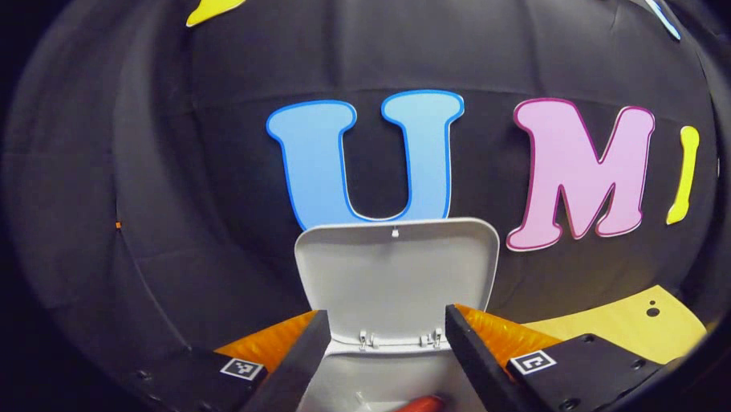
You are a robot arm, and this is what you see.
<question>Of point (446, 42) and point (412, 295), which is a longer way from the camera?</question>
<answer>point (446, 42)</answer>
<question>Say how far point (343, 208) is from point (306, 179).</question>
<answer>about 9 centimetres</answer>
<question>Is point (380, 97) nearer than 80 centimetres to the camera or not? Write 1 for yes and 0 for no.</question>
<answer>1</answer>
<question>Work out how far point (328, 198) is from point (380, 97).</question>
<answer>about 21 centimetres</answer>
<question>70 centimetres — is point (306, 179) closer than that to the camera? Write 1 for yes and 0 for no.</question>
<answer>1</answer>
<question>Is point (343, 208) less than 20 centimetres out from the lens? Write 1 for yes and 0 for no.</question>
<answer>0</answer>
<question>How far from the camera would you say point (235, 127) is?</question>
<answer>about 43 centimetres</answer>
